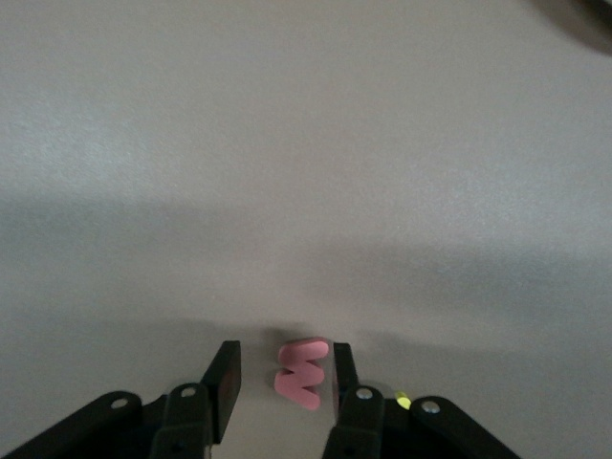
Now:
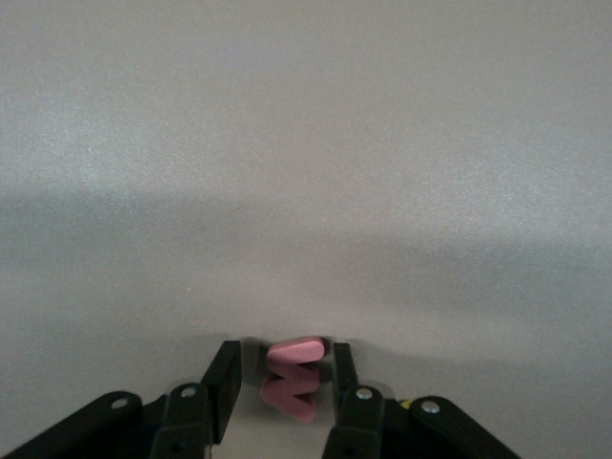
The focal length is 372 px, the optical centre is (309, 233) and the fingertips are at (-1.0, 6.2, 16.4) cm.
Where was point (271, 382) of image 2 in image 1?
[276, 373]
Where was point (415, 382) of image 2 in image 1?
[417, 377]
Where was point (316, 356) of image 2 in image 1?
[321, 353]
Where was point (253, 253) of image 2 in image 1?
[254, 258]
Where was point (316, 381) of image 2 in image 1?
[321, 374]
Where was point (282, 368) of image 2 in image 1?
[287, 361]
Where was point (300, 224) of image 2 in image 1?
[301, 231]
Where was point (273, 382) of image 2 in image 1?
[278, 375]
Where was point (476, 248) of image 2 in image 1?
[472, 254]
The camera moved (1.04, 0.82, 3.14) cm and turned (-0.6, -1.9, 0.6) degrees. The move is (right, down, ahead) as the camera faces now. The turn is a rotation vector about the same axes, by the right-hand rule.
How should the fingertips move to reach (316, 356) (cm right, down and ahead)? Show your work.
In image 1: (321, 353)
Lens distortion: small
With the camera's turn undone = (321, 353) rotated by (0.6, 1.9, -0.6) degrees = (335, 349)
Shift in x = 335 - 316 = 19 px
Pixels from centre = 335 - 309 = 26 px
Depth = (focal length * move right - pixels from centre * move ahead) / shift = (372 * 1.04 - 26 * 3.14) / 19 = (386.88 - 81.64) / 19 = 305.24 / 19 = 16.1 cm
Right of the camera = (x - centre x) * depth / focal length = (316 - 309) * 16.1 / 372 = 0.3 cm
Down from the camera = (y - centre y) * depth / focal length = (356 - 233) * 16.1 / 372 = 5.3 cm
Offset = (right, down, depth) - fingertips = (0.3, 5.3, 16.1) - (-1.0, 6.2, 16.4) = (1.3, -0.9, -0.3) cm
Is that point where the fingertips would close? yes
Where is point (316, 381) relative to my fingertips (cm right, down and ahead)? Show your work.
In image 1: (321, 374)
Lens distortion: small
With the camera's turn undone = (321, 374) rotated by (0.6, 1.9, -0.6) degrees = (335, 370)
Shift in x = 335 - 316 = 19 px
Pixels from centre = 335 - 309 = 26 px
Depth = (focal length * move right - pixels from centre * move ahead) / shift = (372 * 1.04 - 26 * 3.14) / 19 = (386.88 - 81.64) / 19 = 305.24 / 19 = 16.1 cm
Right of the camera = (x - centre x) * depth / focal length = (316 - 309) * 16.1 / 372 = 0.3 cm
Down from the camera = (y - centre y) * depth / focal length = (381 - 233) * 16.1 / 372 = 6.4 cm
Offset = (right, down, depth) - fingertips = (0.3, 6.4, 16.1) - (-1.0, 6.2, 16.4) = (1.3, 0.2, -0.3) cm
Is that point where the fingertips would close? yes
